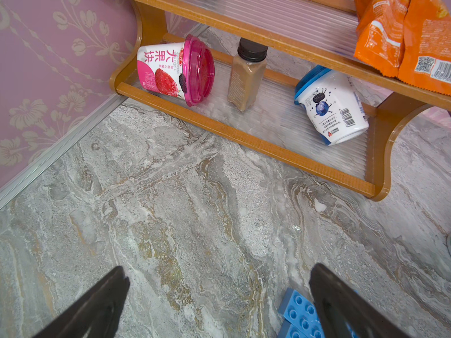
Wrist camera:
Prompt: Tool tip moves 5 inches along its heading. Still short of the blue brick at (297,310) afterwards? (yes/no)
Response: No

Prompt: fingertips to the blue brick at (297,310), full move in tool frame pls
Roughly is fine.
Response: Move the gripper 4 inches right, 6 inches down and 3 inches forward.

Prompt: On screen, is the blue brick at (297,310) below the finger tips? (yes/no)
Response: Yes.

